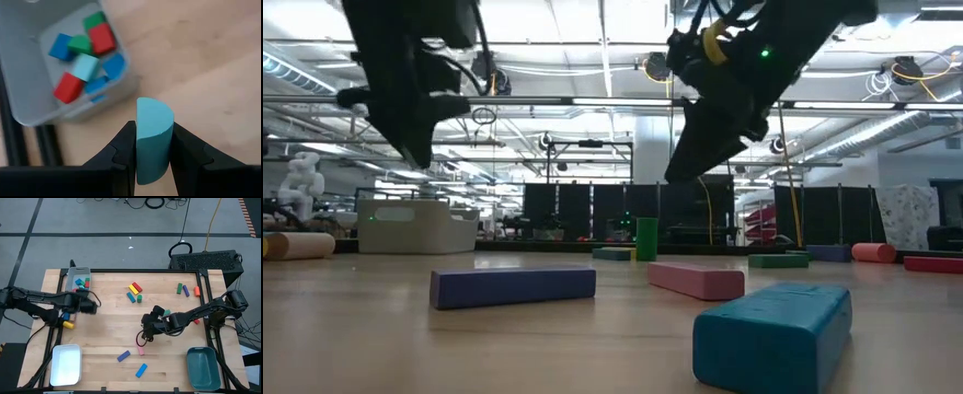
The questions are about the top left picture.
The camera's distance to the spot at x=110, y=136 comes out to 238mm.
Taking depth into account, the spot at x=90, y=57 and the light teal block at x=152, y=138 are 200mm apart.
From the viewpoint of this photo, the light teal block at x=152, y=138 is 75mm away.
